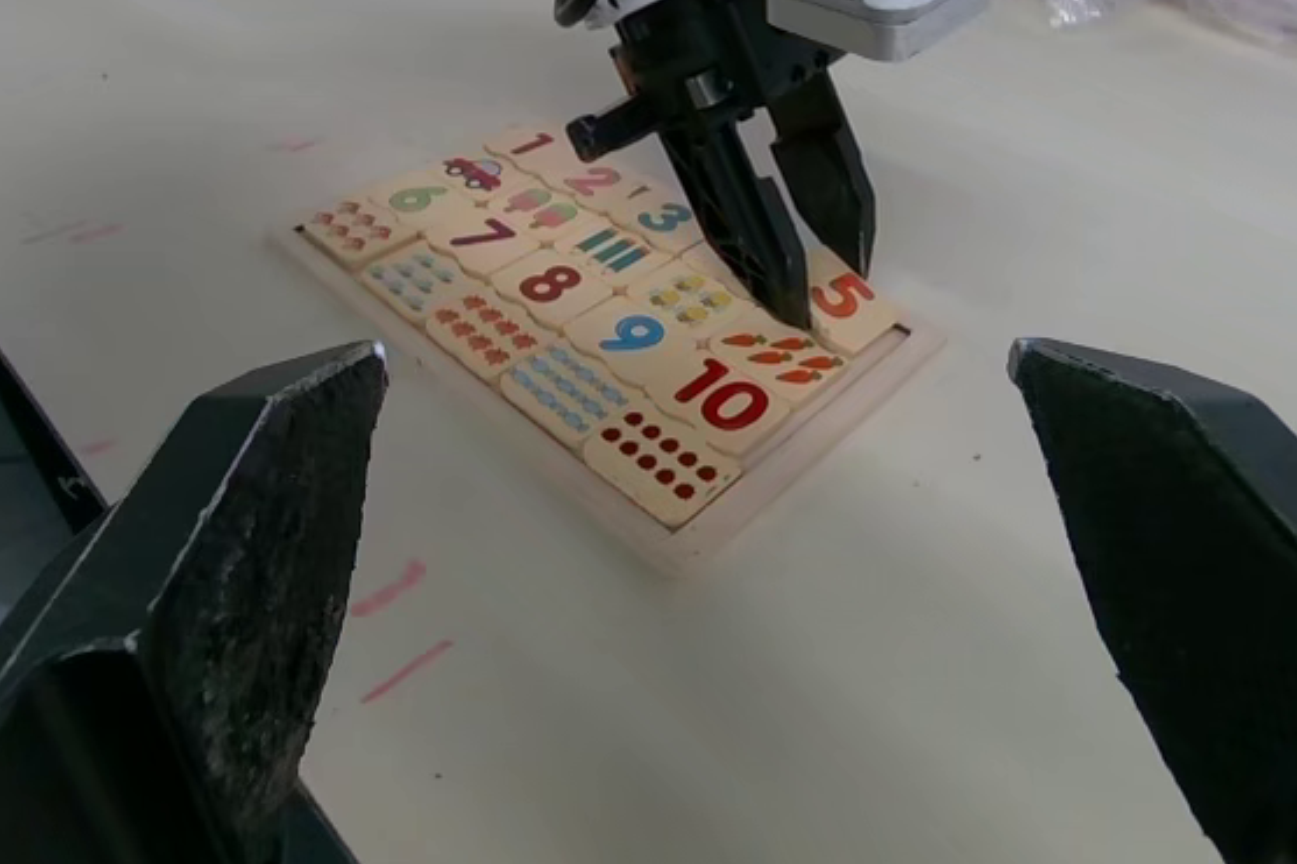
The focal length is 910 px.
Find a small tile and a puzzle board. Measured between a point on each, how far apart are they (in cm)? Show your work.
Small tile: pixel (646, 452), depth ≈ 24.8 cm
Puzzle board: pixel (548, 282), depth ≈ 30.4 cm
Offset in the image plane ≈ 5.7 cm
Depth offset = 30.4 − 24.8 = 5.6 cm
Straight-line distance = √(offset in the image plane² + depth offset²) = √(5.7² + 5.6²) = 8.0 cm
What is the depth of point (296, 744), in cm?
7.5
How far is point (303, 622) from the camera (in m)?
0.08
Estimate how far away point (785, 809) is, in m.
0.18
